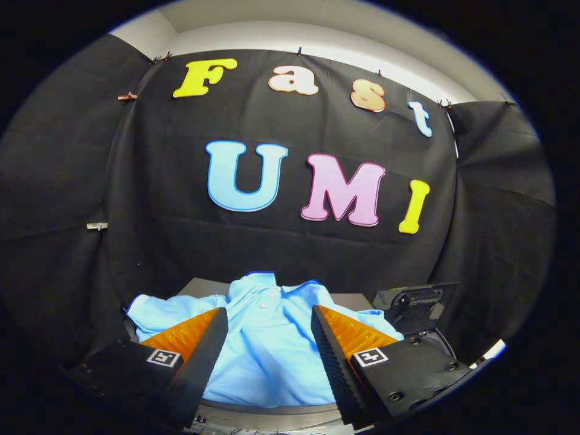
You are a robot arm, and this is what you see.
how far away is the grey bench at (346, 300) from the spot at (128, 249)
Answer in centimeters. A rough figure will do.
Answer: 100 centimeters or so.
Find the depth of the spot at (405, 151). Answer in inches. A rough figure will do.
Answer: 34 inches.
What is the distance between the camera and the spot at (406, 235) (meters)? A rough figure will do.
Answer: Somewhere near 0.91 meters.
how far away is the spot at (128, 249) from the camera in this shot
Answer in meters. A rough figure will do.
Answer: Roughly 0.74 meters from the viewpoint.
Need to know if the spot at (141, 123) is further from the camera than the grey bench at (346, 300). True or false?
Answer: true
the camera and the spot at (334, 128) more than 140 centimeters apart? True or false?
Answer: false
